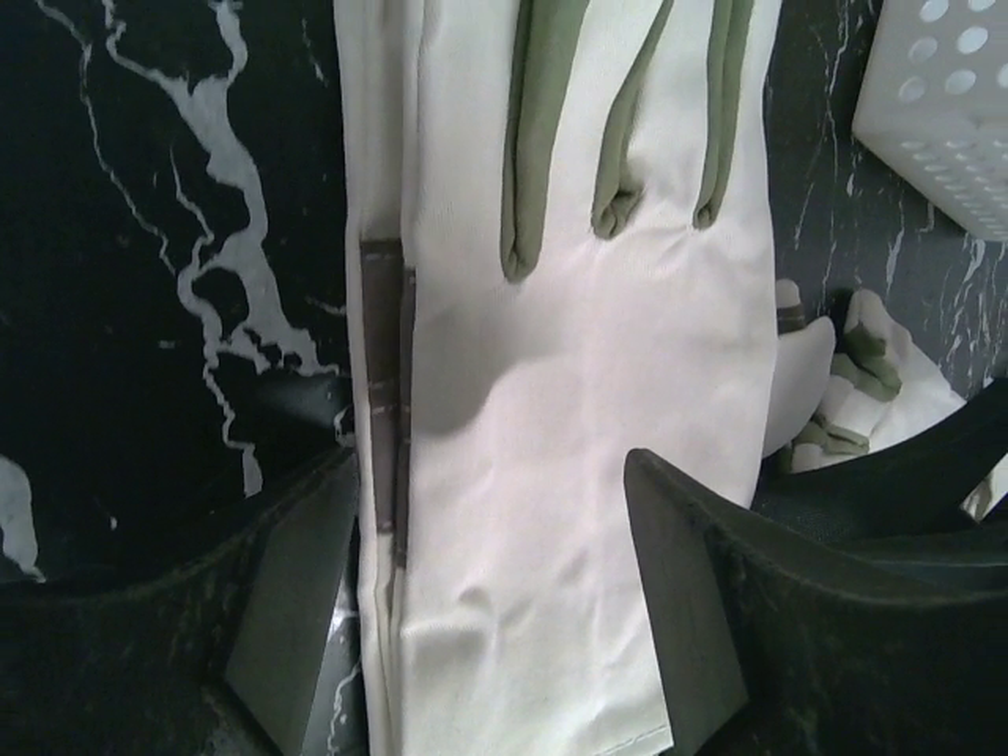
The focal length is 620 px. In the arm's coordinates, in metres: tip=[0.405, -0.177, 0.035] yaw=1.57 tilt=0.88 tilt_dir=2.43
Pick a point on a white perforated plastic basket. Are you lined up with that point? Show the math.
White perforated plastic basket: pixel (933, 106)
Going straight down, the gripper lands at: (468, 451)
Offset right in the picture ~ 0.198 m
Offset up in the picture ~ 0.100 m
Picture right, in the arm's axes = (cos(yaw), sin(yaw)) = (cos(1.57), sin(1.57)) = (0.001, 1.000)
Picture up, in the arm's axes = (-sin(yaw), cos(yaw)) = (-1.000, 0.001)
Move = offset right * picture right + offset up * picture up = 0.198 * (0.001, 1.000) + 0.100 * (-1.000, 0.001) = (-0.100, 0.198) m
Target = tip + move = (0.405, -0.177) + (-0.100, 0.198) = (0.305, 0.021) m
Length of the move = sqrt((-0.100)**2 + 0.198**2) = 0.222 m
Lined up (within 0.02 m)? 0.222 >= 0.02, so no
